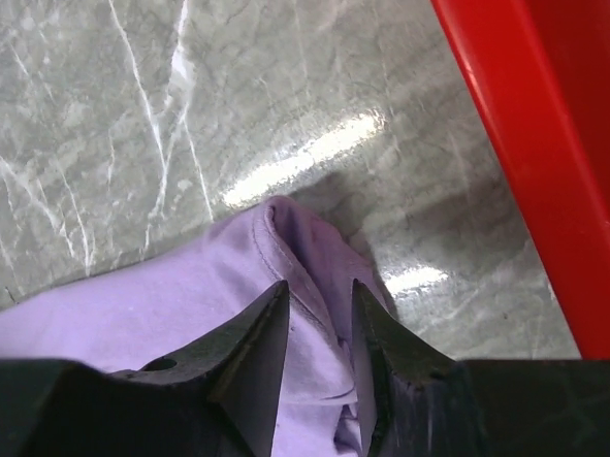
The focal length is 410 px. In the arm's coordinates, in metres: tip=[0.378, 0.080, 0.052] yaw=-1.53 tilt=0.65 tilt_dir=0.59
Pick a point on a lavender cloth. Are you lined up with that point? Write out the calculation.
Lavender cloth: at (115, 321)
Where the gripper would land if lowered straight down: (349, 261)
Gap right in the picture: about -0.150 m
Gap up in the picture: about -0.059 m
Picture right, in the arm's axes = (cos(yaw), sin(yaw)) = (cos(-1.53), sin(-1.53)) = (0.041, -0.999)
Picture up, in the arm's axes = (-sin(yaw), cos(yaw)) = (0.999, 0.041)
Move = gap right * picture right + gap up * picture up = -0.150 * (0.041, -0.999) + (-0.059) * (0.999, 0.041) = (-0.065, 0.147) m
Target = tip + move = (0.378, 0.080) + (-0.065, 0.147) = (0.313, 0.227) m
Length of the move = sqrt((-0.065)^2 + 0.147^2) = 0.161 m
Lined up (within 0.02 m)? 0.161 >= 0.02, so no
